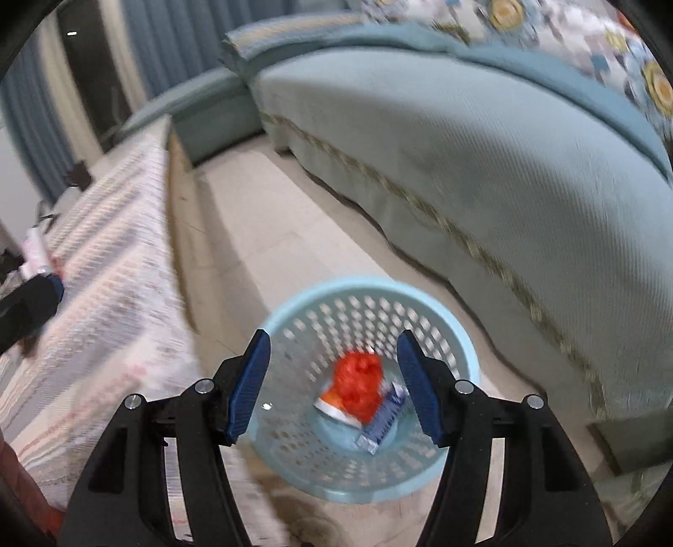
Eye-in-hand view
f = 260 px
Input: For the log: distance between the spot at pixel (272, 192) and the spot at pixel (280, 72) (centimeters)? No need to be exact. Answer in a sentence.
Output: The spot at pixel (272, 192) and the spot at pixel (280, 72) sit about 46 cm from each other.
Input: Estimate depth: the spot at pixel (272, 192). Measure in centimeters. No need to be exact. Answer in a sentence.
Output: The spot at pixel (272, 192) sits 93 cm from the camera.
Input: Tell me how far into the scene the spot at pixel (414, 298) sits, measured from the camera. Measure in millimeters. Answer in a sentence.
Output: Measured from the camera, the spot at pixel (414, 298) is 319 mm away.
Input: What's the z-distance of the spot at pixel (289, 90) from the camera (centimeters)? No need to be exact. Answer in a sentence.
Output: From the viewpoint of this photo, the spot at pixel (289, 90) is 67 cm away.
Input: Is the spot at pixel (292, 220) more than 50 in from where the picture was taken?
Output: No.
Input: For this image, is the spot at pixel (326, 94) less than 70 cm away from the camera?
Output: Yes.
